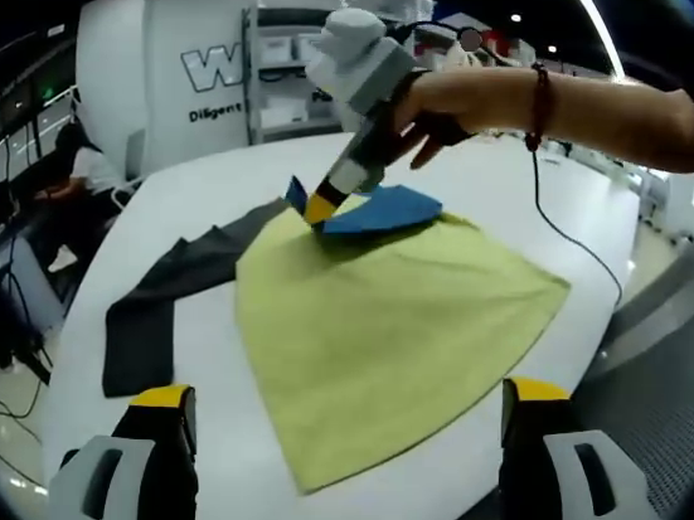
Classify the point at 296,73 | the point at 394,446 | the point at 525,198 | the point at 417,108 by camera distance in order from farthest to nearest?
the point at 296,73 > the point at 525,198 > the point at 417,108 > the point at 394,446

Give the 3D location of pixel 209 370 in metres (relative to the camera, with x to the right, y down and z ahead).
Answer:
(-0.118, 0.095, 0.194)

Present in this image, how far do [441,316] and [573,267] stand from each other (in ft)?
0.882

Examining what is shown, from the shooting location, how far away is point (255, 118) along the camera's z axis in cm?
179.8

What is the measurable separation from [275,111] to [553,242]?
2.159 metres

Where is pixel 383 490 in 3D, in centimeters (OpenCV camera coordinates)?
(2.3, 14.5, 12.1)

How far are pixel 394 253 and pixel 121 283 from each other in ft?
1.280

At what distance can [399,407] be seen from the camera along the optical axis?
0.171 metres

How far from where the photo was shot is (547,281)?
27.8 centimetres

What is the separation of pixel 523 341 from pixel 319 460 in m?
0.208

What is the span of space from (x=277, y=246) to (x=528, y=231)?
0.412 metres

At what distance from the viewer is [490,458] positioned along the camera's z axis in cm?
12.8

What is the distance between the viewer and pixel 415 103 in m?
0.167

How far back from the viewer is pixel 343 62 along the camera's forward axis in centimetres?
15.2

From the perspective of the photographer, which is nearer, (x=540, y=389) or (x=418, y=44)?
(x=540, y=389)

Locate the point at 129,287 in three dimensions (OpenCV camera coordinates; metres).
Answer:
(-0.300, 0.037, 0.277)

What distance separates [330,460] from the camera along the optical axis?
13.9cm

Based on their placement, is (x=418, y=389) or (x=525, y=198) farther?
(x=525, y=198)

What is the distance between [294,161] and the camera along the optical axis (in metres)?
0.721

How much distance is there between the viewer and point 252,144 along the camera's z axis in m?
2.405

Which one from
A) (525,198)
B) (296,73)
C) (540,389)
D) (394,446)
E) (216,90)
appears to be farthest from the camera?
(296,73)

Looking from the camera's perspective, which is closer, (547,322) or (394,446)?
(394,446)

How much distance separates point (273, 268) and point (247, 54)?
2.671 meters
